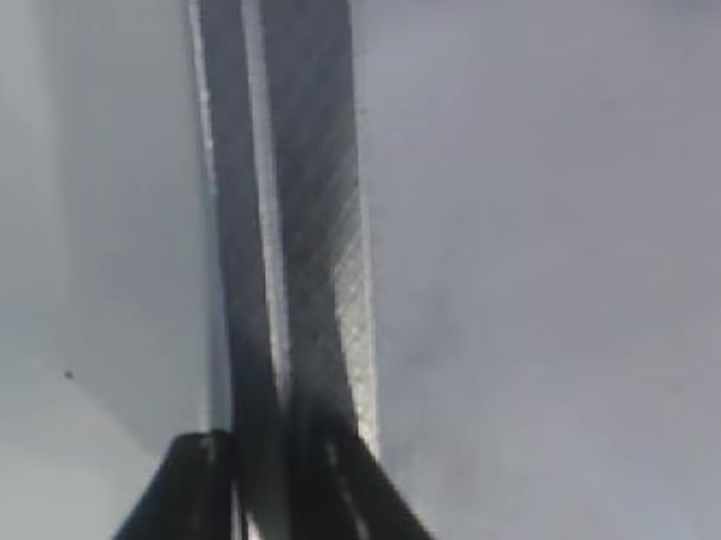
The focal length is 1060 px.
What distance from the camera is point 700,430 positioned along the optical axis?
0.499 feet

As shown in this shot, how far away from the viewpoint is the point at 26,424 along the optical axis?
142 millimetres

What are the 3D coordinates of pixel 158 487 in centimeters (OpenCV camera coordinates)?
(-1.9, 2.1, 10.0)

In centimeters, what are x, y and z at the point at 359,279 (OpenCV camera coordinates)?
(0.0, 0.1, 13.3)

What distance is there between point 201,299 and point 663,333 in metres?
0.060

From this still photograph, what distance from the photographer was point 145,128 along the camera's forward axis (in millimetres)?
128

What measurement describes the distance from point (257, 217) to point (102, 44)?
0.092 feet

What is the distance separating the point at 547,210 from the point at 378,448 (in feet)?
0.124

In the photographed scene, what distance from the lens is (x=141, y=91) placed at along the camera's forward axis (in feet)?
0.414

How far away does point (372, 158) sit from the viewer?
127 millimetres

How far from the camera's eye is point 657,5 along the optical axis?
131mm

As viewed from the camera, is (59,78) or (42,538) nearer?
(59,78)

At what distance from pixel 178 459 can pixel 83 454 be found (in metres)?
0.044

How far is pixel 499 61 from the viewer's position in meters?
0.129

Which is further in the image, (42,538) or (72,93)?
(42,538)

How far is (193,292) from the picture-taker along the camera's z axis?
0.441ft

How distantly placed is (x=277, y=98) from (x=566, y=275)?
44 millimetres

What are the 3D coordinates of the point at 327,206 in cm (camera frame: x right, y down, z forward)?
(-0.4, -0.8, 12.8)

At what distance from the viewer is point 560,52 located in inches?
5.12

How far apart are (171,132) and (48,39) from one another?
0.019m
